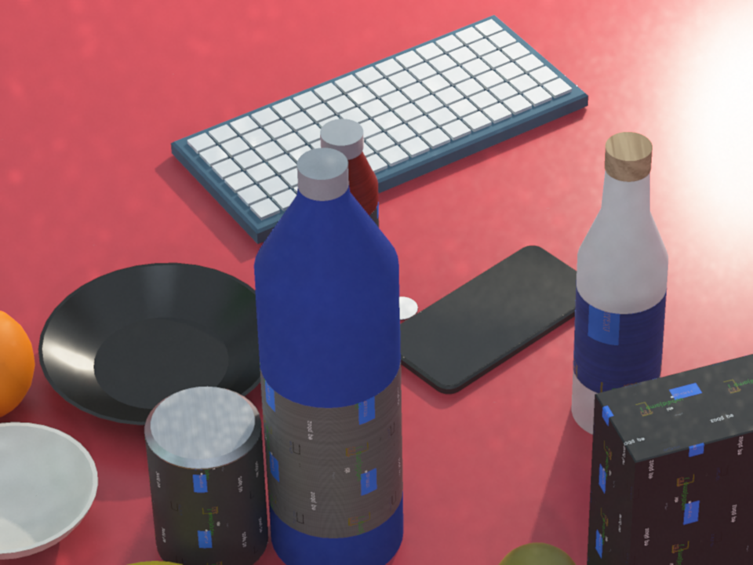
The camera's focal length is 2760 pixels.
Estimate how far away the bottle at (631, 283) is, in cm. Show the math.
Actual span ≈ 5.8 cm
Opposite edges: (577, 281), (666, 285)
Span in the image = √((666 - 577)² + (285 - 281)²) = 89 px
Distance = focal length · actual span / span in the image = 2760 · 5.8 / 89 = 179.9 cm
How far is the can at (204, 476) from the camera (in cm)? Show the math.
Actual span ≈ 7.3 cm
Opposite edges: (149, 480), (264, 473)
Span in the image = √((264 - 149)² + (480 - 473)²) = 115 px
Distance = focal length · actual span / span in the image = 2760 · 7.3 / 115 = 175.2 cm
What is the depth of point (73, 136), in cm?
214.9
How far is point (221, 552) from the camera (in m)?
1.77
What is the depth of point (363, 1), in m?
2.28
